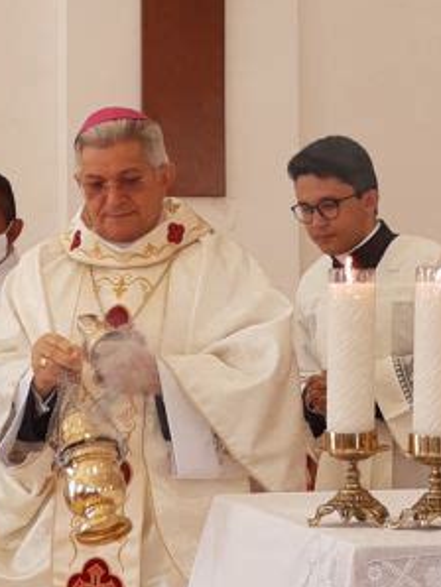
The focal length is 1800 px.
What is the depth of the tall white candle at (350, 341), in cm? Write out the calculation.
Edge pixels: (350, 266), (348, 436)
Actual size ~ 29.1 cm
Size in pixels = sqrt((350 - 348)**2 + (436 - 266)**2) = 170 px
Distance from the camera = focal length * actual size / size in pixels = 1800 * 29.1 / 170 = 308.1 cm
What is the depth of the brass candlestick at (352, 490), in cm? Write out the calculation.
Edge pixels: (349, 434), (349, 525)
Actual size ~ 15.5 cm
Size in pixels = 525 - 434 = 91 px
Distance from the camera = focal length * actual size / size in pixels = 1800 * 15.5 / 91 = 306.6 cm
